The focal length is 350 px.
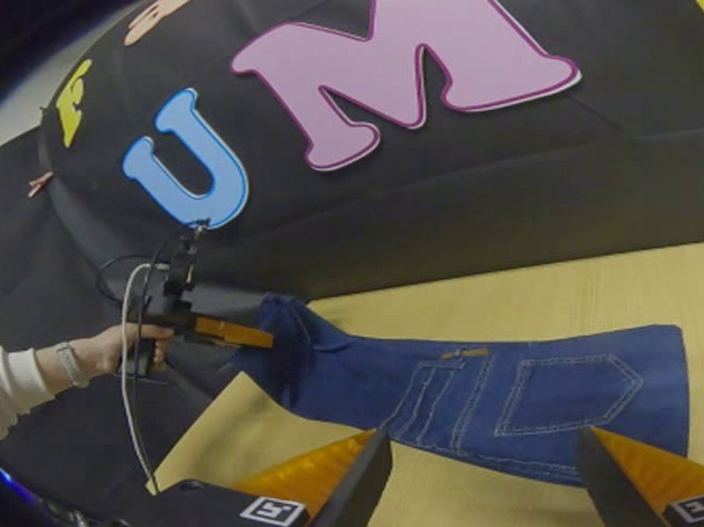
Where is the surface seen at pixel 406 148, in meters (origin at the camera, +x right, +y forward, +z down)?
(0.057, 0.422, -0.166)

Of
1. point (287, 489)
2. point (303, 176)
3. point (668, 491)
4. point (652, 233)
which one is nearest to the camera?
point (668, 491)

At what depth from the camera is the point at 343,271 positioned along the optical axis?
2.190 ft

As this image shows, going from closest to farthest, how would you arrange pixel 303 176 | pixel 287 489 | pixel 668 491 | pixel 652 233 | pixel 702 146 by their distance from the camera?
pixel 668 491 → pixel 287 489 → pixel 702 146 → pixel 652 233 → pixel 303 176

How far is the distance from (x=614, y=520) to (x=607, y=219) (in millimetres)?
442

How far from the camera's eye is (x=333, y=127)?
43.0cm

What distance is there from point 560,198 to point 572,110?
0.146 m

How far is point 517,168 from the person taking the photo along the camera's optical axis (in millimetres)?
384

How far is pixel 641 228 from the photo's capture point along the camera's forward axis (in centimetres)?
35.5

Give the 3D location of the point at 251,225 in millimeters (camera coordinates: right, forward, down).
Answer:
(-195, 627, -85)

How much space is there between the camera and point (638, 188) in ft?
1.040

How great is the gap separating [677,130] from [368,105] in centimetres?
36.4

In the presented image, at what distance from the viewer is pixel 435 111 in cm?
36.7

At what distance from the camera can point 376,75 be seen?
34.9 cm

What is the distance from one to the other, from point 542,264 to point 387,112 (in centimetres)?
34.4

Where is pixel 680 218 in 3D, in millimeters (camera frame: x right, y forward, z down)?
(415, 307, -94)

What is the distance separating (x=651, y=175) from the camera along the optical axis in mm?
294

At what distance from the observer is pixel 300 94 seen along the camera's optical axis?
1.308ft

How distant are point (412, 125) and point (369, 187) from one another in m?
0.125

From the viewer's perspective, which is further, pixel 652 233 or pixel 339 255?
pixel 339 255

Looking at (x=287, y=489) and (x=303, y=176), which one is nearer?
(x=287, y=489)

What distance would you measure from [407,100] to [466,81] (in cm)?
7.3

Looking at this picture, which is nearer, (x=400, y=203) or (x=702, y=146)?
(x=702, y=146)
